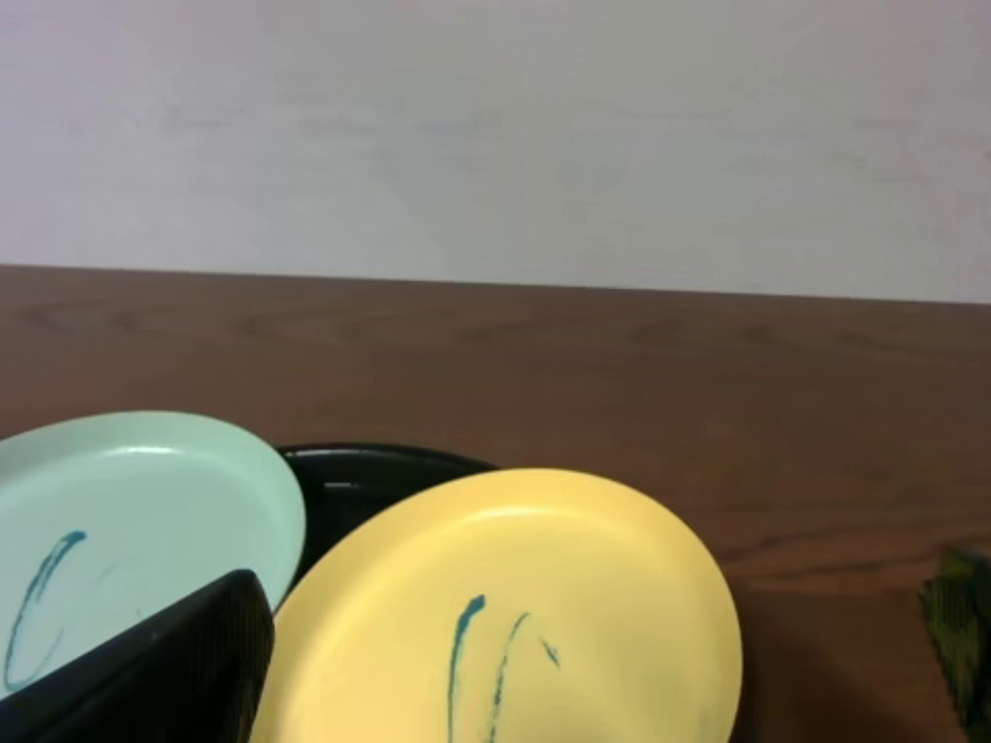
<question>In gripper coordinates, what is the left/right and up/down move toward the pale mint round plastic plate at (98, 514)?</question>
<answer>left by 9.1 in / down by 4.9 in</answer>
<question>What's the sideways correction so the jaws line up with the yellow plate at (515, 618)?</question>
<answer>left by 1.1 in</answer>
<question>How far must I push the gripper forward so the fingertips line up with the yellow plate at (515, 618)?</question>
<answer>5.4 in</answer>
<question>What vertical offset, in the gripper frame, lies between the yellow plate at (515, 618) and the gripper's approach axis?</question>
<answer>down by 5.4 in</answer>
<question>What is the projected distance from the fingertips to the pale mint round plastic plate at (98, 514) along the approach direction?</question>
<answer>7.3 in</answer>
